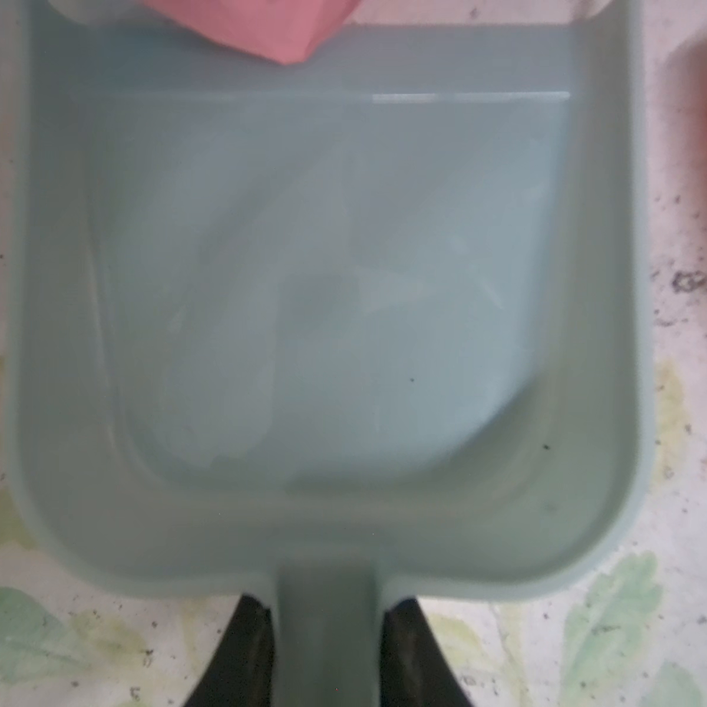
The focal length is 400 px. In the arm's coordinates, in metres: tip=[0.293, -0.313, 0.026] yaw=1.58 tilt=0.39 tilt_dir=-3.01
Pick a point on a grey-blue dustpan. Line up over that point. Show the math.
Grey-blue dustpan: pixel (328, 293)
Where the gripper would land: (325, 570)
Error right in the image ≈ 0.001 m
Error up in the image ≈ 0.061 m
Image right, in the arm's axes = (cos(yaw), sin(yaw)) = (cos(1.58), sin(1.58)) = (-0.009, 1.000)
Image up, in the arm's axes = (-sin(yaw), cos(yaw)) = (-1.000, -0.009)
Move = error right · image right + error up · image up = 0.001 · (-0.009, 1.000) + 0.061 · (-1.000, -0.009) = (-0.061, 0.000) m
Target = tip + move = (0.293, -0.313) + (-0.061, 0.000) = (0.232, -0.313) m
Distance to move = √((-0.061)² + 0.000²) = 0.061 m
Already lined up (within 0.02 m)? 0.061 ≥ 0.02, so no
